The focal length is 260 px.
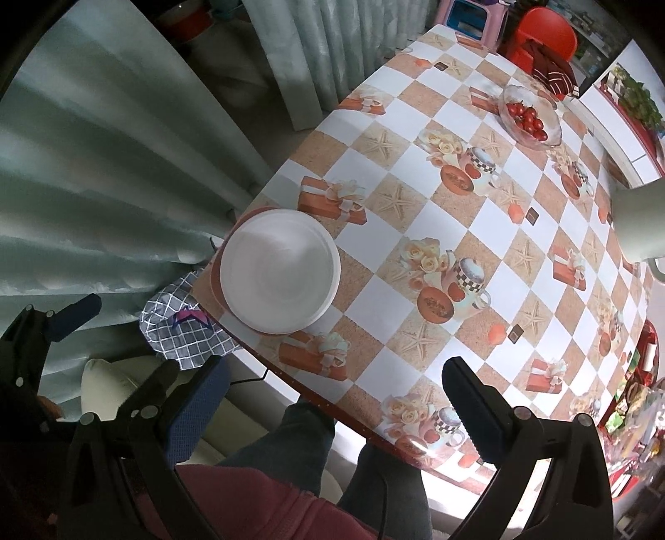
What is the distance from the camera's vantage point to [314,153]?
0.337 metres

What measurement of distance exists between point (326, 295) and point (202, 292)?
0.639 feet

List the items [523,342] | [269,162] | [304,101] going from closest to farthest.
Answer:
[523,342] → [304,101] → [269,162]

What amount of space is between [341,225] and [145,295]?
67.9 cm

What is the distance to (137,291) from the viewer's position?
57.8cm

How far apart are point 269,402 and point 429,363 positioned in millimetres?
683

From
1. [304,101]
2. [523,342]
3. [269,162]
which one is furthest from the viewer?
[269,162]

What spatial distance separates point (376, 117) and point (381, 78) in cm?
9.5

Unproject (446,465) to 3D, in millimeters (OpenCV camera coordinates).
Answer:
(180, 303, 305)

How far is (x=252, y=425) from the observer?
2.276 feet

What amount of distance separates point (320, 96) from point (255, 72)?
1.832 ft

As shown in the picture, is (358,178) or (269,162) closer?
(358,178)

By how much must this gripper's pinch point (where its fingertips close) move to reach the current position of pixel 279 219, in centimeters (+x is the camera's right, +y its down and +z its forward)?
(-6.1, -10.0, 13.3)

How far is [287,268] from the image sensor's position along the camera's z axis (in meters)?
0.283

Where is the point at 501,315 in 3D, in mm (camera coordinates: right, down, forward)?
(241, 52, 315)

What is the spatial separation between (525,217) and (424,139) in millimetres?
202

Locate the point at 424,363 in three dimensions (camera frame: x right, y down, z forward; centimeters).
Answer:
(12.0, 11.4, 32.2)

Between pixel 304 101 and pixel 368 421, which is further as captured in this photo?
pixel 304 101

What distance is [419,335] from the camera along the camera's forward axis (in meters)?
0.324

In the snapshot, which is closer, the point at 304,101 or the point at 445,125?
the point at 445,125

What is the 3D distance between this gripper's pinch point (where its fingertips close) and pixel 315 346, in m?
0.212

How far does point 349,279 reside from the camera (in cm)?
33.3

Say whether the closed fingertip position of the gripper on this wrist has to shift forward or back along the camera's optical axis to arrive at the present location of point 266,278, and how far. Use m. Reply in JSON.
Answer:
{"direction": "forward", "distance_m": 0.148}

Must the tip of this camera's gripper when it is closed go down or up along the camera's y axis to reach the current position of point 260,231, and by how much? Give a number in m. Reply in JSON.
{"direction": "up", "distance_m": 0.088}

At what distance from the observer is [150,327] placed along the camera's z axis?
0.576 metres

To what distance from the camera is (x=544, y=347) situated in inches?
11.99

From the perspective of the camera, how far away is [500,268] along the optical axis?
12.46 inches
